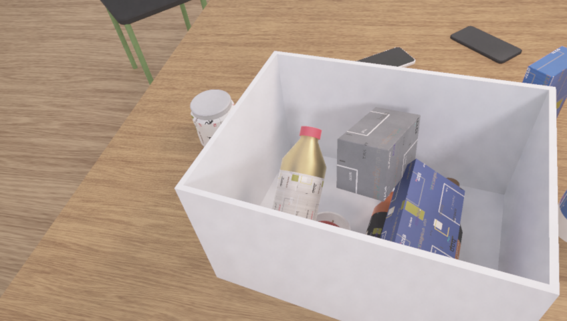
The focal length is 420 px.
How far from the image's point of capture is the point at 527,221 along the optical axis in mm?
493

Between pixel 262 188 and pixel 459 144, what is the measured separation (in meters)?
0.33

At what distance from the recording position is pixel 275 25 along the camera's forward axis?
46.12 inches

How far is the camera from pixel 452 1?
115.2 cm

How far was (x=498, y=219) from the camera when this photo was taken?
0.66m

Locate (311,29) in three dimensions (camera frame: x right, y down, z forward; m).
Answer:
(0.075, -0.356, 1.134)

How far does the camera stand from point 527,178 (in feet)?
1.79

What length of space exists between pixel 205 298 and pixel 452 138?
17.86 inches

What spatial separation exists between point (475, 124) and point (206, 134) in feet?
1.56

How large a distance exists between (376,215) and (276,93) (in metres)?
0.26

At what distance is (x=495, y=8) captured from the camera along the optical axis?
1100 mm

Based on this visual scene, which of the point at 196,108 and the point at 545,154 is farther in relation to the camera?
the point at 196,108

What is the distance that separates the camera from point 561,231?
626 millimetres

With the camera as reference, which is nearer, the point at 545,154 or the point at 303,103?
the point at 545,154

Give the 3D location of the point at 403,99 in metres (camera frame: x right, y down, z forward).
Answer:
(0.183, -0.092, 0.637)

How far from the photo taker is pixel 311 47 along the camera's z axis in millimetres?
1075
